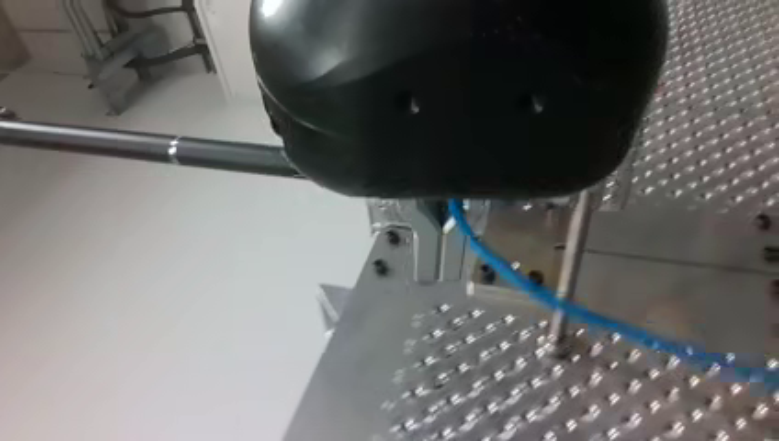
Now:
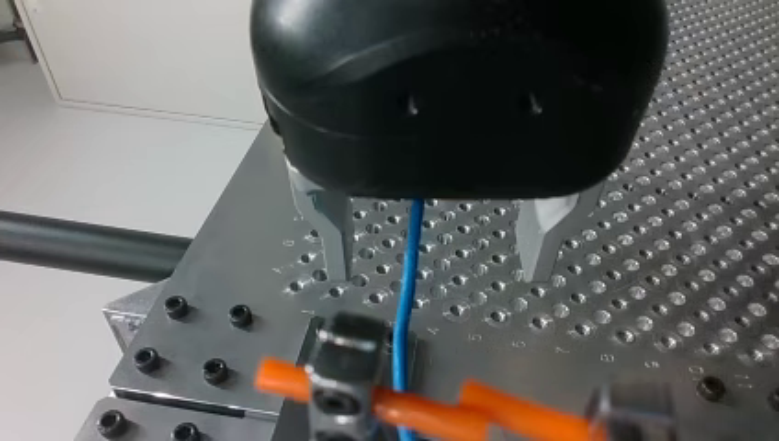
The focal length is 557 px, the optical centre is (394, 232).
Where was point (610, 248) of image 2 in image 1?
[701, 148]
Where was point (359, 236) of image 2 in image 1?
hidden
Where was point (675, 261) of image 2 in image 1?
[749, 154]
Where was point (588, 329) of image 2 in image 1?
[680, 193]
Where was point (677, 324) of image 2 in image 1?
[745, 189]
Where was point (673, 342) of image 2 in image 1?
[741, 199]
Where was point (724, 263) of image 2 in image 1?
out of view
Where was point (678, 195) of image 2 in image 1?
[759, 113]
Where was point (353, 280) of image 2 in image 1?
hidden
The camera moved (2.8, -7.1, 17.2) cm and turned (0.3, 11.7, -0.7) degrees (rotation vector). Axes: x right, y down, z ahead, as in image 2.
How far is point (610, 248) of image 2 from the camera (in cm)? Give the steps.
Same point in image 1: (701, 148)
Lens distortion: small
Without the rotation = (701, 148) rotated by (-0.3, -11.7, 0.7) degrees = (567, 161)
Shift in y = 161 - 248 = -87 px
Pixels from centre = 161 - 232 = -71 px
Depth = (focal length × move down - pixels from centre × move ahead) / shift = (557 × (-7.1) - (-71) × 17.2) / (-87) = (-3954.7 - (-1221.2)) / (-87) = -2733.5 / (-87) = 31.4 cm
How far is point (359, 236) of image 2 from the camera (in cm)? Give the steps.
Same point in image 1: hidden, so can't triangulate
Estimated depth ≈ 30.6 cm
